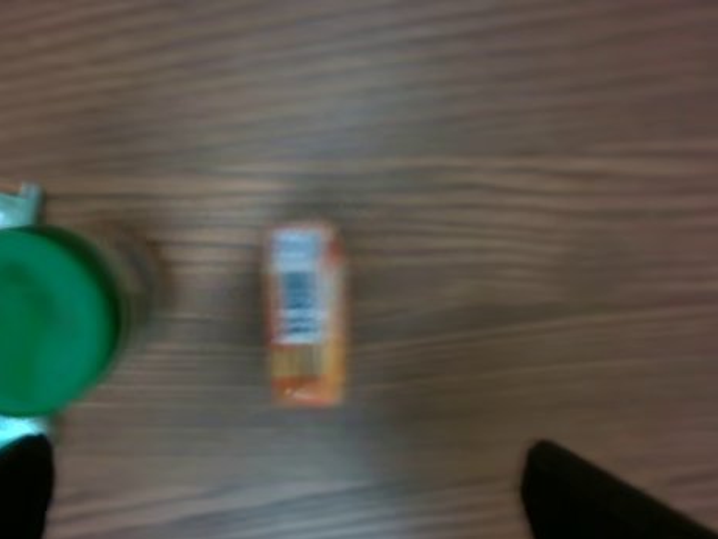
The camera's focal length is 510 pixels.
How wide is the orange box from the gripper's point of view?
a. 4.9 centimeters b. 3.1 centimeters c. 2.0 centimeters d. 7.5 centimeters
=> b.
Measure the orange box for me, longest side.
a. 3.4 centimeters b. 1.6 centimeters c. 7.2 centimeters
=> c.
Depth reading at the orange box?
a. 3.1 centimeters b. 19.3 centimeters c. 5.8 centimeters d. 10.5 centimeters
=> b.
